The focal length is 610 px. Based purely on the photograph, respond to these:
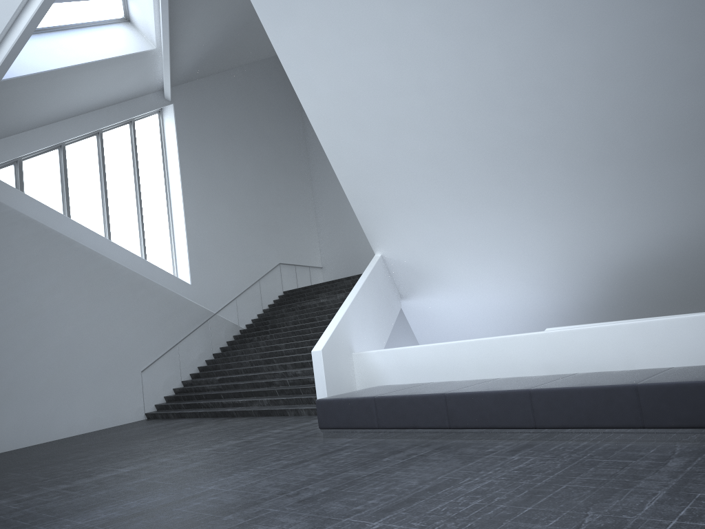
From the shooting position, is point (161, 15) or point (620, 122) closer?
point (620, 122)

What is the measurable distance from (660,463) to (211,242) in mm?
16776

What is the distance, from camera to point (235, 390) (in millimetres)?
15270

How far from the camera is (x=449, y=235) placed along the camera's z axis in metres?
15.2

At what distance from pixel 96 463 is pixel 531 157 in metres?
9.32

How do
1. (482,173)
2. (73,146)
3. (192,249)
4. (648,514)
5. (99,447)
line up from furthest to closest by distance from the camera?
1. (192,249)
2. (73,146)
3. (482,173)
4. (99,447)
5. (648,514)

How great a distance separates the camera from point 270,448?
8727mm

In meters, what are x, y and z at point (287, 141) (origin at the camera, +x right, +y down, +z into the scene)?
(-2.75, -5.19, 25.79)

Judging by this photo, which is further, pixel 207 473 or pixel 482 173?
pixel 482 173

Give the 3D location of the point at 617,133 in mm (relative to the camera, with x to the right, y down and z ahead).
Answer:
(4498, -2217, 10375)

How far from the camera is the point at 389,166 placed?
1413 cm

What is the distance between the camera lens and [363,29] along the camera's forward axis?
11204 mm

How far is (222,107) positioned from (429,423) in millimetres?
17116

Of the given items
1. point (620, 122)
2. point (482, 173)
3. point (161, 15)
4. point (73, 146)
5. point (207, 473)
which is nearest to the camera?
point (207, 473)

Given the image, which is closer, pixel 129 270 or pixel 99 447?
pixel 99 447

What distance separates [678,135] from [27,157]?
563 inches

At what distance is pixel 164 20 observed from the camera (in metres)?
14.8

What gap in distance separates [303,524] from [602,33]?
8063 millimetres

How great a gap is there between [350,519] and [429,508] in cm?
61

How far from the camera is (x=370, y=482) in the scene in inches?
230

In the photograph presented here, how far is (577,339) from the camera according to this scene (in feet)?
33.8

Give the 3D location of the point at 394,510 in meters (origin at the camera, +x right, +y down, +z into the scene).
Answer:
(0.33, 1.94, 4.80)

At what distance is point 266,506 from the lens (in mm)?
5455
